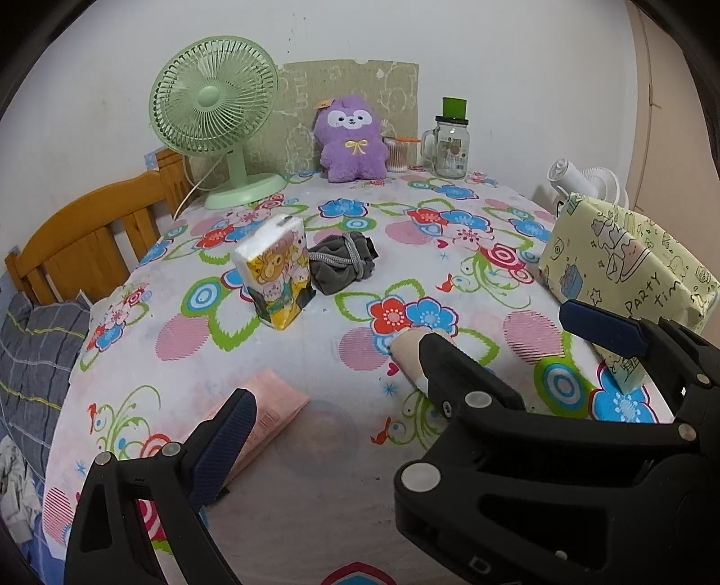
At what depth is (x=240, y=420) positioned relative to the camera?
0.309 feet

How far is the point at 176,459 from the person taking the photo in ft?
0.203

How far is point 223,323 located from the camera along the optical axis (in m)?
0.209

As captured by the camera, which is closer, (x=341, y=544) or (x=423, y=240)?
(x=341, y=544)

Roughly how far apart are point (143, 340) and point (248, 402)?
0.179 m

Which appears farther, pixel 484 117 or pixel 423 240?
pixel 484 117

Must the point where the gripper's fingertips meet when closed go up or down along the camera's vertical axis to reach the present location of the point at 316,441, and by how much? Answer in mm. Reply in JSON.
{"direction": "down", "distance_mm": 34}

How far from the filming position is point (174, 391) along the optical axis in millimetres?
158

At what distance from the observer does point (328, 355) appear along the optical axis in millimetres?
184

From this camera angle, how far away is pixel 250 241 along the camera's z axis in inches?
6.29

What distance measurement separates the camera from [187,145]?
31.6cm

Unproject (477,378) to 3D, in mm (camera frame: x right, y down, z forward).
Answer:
(31, 17, 70)

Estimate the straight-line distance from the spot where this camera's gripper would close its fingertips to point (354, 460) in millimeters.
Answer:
42

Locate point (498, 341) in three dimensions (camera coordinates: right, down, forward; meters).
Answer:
(0.101, 0.020, 0.188)

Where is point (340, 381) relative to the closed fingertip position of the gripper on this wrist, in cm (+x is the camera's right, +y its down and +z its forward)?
(-1.4, 0.7, 3.8)

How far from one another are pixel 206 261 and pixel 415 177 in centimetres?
43.6

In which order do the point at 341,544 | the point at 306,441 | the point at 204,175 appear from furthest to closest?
the point at 204,175, the point at 306,441, the point at 341,544

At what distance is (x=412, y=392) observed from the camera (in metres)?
0.161

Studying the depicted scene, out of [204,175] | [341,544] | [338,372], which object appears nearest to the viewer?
[341,544]

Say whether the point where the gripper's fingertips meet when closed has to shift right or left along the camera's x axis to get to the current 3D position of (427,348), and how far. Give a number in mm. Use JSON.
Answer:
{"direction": "right", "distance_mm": 24}

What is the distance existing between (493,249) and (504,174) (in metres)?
0.590

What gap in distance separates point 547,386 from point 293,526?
0.177 meters

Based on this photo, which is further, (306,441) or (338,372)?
(338,372)

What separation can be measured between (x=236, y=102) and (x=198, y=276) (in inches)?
10.99

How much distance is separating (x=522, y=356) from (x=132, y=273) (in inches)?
18.16

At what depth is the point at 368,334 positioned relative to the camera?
19.8 cm

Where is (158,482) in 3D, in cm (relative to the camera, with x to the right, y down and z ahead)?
(-5.7, 4.7, 5.0)
